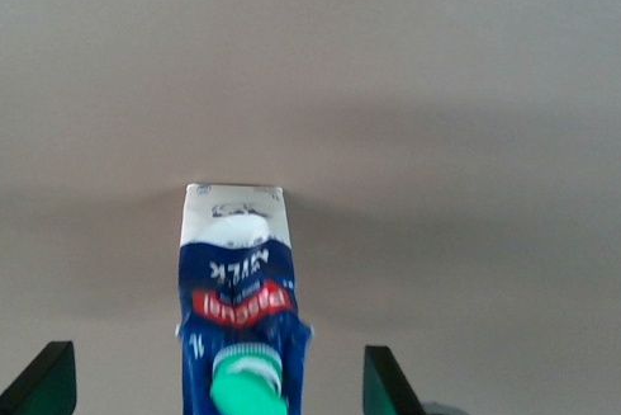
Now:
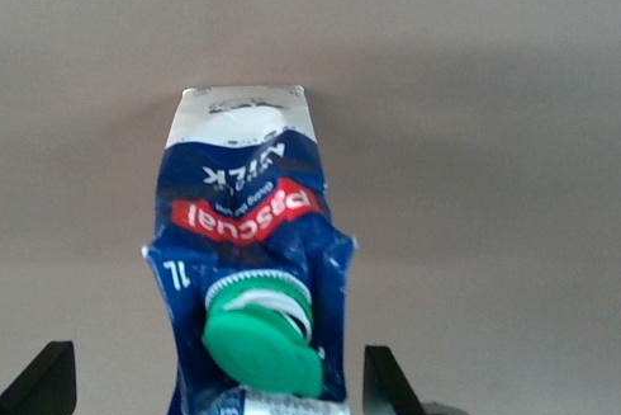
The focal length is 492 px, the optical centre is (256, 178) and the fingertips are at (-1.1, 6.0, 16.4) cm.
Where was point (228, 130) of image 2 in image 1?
[227, 233]
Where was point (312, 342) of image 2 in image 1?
[281, 396]
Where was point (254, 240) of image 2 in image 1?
[246, 324]
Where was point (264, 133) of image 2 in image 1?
[253, 238]
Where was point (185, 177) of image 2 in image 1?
[197, 271]
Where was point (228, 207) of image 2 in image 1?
[228, 296]
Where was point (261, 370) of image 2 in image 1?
[247, 413]
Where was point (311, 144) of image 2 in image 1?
[287, 250]
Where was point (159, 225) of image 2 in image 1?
[185, 312]
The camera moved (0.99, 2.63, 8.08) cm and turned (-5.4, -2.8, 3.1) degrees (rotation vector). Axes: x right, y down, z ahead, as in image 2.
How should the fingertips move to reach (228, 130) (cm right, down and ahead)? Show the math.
Match in image 1: (227, 233)
Lens distortion: small
With the camera's turn undone = (227, 233) rotated by (5.4, 2.8, -3.1) degrees = (253, 187)
Shift in y = 187 − 130 = 57 px
Pixels from centre = 187 − 178 = 9 px
Depth = (focal length × move down − pixels from centre × move ahead) / shift = (492 × 2.63 − 9 × 8.08) / 57 = (1293.96 − 72.72) / 57 = 1221.24 / 57 = 21.4 cm
Right of the camera = (x − centre x) × depth / focal length = (228 − 256) × 21.4 / 492 = -1.2 cm
Down from the camera = (y − centre y) × depth / focal length = (130 − 178) × 21.4 / 492 = -2.1 cm
Offset = (right, down, depth) − fingertips = (-1.2, -2.1, 21.4) − (-1.1, 6.0, 16.4) = (-0.1, -8.1, 5.0) cm
Between the fingers? no
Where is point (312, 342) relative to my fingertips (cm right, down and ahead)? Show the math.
Match in image 1: (281, 396)
Lens distortion: small
With the camera's turn undone = (281, 396) rotated by (5.4, 2.8, -3.1) degrees = (314, 341)
Shift in x = 314 − 312 = 2 px, too small to triangulate
Depth by eye ≈ 14.4 cm
Right of the camera = (x − centre x) × depth / focal length = (312 − 256) × 14.4 / 492 = 1.6 cm
Down from the camera = (y − centre y) × depth / focal length = (342 − 178) × 14.4 / 492 = 4.8 cm
Offset = (right, down, depth) − fingertips = (1.6, 4.8, 14.4) − (-1.1, 6.0, 16.4) = (2.7, -1.2, -2.0) cm
Between the fingers? maybe
